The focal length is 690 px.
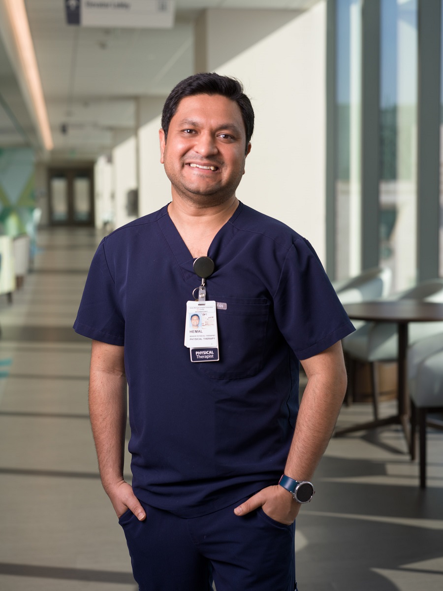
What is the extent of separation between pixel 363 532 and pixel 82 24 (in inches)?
203

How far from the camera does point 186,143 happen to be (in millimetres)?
1452

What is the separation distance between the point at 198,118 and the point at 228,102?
0.25ft

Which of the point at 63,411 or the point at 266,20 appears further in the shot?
the point at 266,20

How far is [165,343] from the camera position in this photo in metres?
1.44

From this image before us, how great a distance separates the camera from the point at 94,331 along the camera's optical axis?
1.56 m

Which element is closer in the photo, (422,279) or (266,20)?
(422,279)

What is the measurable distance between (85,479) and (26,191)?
1731cm

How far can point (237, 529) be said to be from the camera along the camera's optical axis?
1422 mm

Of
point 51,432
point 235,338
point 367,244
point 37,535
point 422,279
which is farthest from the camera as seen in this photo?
point 367,244

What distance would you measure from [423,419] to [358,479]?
486 mm

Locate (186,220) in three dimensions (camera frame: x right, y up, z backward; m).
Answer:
(-0.08, 0.16, -1.50)

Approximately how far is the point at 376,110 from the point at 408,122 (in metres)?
0.74

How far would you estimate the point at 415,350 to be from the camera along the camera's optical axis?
424 centimetres

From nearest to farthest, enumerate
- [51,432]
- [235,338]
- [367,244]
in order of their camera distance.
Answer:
[235,338], [51,432], [367,244]

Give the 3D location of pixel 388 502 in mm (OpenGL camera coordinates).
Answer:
(851, -1051, -3514)

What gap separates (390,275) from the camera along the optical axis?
600 centimetres

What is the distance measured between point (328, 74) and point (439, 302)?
4.07 metres

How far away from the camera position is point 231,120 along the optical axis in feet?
4.76

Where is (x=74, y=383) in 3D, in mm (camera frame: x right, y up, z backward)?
(-1306, -783, -6113)

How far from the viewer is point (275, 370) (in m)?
1.45

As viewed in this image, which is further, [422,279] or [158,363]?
[422,279]

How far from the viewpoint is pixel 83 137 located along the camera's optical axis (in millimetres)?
23672
